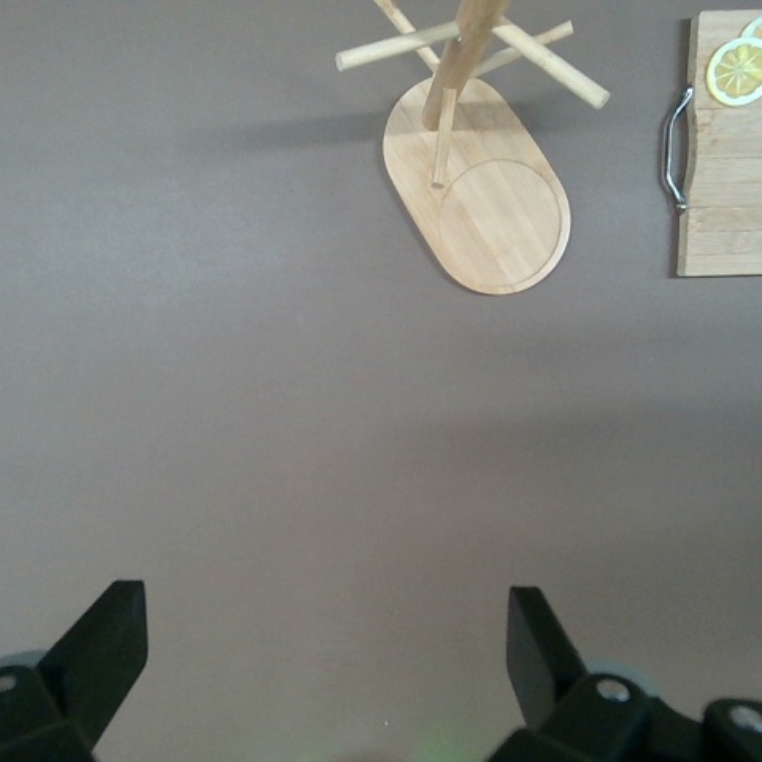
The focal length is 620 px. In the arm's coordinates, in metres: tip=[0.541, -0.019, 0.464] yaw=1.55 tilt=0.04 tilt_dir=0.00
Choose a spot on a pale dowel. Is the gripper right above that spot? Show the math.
Pale dowel: pixel (405, 43)
Spot straight below the gripper: (356, 388)
Offset right in the picture: about 0.038 m
Offset up in the picture: about 0.232 m
Picture right, in the arm's axes = (cos(yaw), sin(yaw)) = (cos(1.55), sin(1.55)) = (0.021, 1.000)
Picture up, in the arm's axes = (-sin(yaw), cos(yaw)) = (-1.000, 0.021)
Move = offset right * picture right + offset up * picture up = 0.038 * (0.021, 1.000) + 0.232 * (-1.000, 0.021) = (-0.231, 0.043) m
Goal = tip + move = (0.541, -0.019) + (-0.231, 0.043) = (0.310, 0.024) m
Length of the move = sqrt((-0.231)^2 + 0.043^2) = 0.235 m
Lined up (within 0.02 m)? 0.235 >= 0.02, so no
